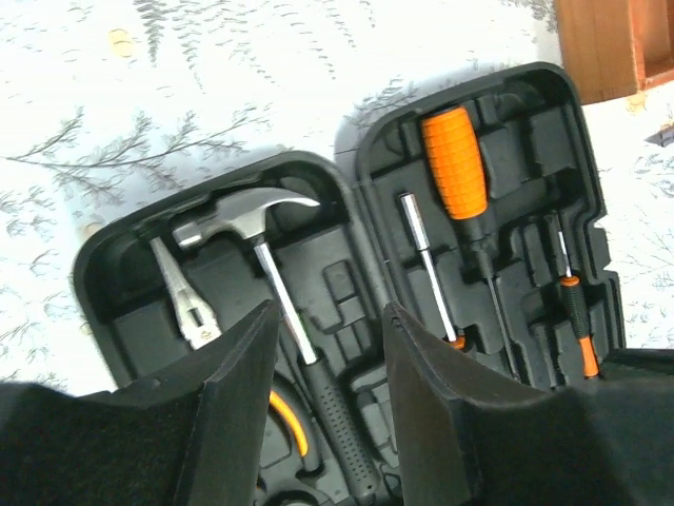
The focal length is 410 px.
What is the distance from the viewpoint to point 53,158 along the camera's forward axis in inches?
7.99

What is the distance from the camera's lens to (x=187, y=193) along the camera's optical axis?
0.650 ft

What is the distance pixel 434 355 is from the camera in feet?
0.31

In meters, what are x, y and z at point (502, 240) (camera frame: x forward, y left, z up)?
(0.264, -0.106, 0.012)

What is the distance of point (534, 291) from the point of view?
271 mm

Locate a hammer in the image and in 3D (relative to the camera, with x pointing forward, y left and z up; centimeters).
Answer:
[277,283], at (21.7, 3.3, -1.3)

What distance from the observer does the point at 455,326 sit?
0.26m

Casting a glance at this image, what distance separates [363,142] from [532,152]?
0.11 meters

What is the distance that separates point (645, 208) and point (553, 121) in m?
0.13

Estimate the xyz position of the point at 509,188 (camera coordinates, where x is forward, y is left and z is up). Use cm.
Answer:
(24.7, -10.3, 4.3)

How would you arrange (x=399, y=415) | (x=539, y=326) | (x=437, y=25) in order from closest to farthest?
(x=399, y=415), (x=437, y=25), (x=539, y=326)

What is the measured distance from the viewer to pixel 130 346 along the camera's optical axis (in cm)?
20.1

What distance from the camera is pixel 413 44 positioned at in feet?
0.79

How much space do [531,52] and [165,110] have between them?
0.23 meters

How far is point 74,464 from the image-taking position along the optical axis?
4.1 centimetres

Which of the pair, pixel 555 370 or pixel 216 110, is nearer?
pixel 216 110

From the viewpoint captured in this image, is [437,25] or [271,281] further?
[437,25]

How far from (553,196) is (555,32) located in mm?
106
